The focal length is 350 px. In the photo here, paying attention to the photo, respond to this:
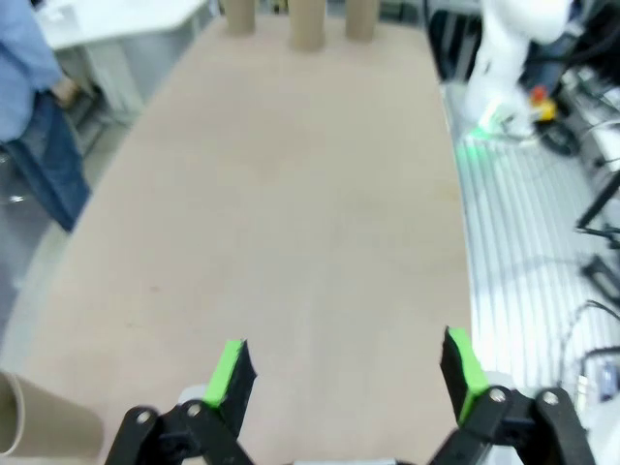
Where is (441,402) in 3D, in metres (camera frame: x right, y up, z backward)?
(0.148, -0.184, -0.349)

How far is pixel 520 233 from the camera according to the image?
641 millimetres

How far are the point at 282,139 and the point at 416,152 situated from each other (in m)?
0.226

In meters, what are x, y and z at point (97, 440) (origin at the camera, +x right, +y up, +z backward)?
(-0.247, -0.233, -0.306)

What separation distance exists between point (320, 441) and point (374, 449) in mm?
59

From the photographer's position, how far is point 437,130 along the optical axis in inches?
23.40

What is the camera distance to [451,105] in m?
0.863

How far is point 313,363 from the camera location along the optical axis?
37.8 centimetres

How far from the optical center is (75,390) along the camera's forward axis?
344mm

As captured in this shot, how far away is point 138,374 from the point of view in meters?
0.364

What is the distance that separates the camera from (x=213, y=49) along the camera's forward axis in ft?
2.481

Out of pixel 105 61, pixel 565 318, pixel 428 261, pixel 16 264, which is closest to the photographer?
pixel 428 261

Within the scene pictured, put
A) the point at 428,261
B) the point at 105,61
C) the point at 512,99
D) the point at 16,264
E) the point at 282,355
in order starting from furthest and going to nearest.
the point at 105,61
the point at 16,264
the point at 512,99
the point at 428,261
the point at 282,355

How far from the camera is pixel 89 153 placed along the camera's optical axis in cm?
193.1

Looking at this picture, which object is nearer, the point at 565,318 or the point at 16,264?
the point at 565,318

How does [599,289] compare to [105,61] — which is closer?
[599,289]

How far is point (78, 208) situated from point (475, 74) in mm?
1382

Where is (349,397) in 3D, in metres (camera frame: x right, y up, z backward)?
(0.042, -0.173, -0.356)

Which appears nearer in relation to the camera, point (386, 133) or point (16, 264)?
point (386, 133)

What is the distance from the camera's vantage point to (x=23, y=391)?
207mm

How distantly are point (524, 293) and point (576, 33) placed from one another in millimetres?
1879

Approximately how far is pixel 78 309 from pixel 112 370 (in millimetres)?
108

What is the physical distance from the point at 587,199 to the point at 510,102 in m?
0.321
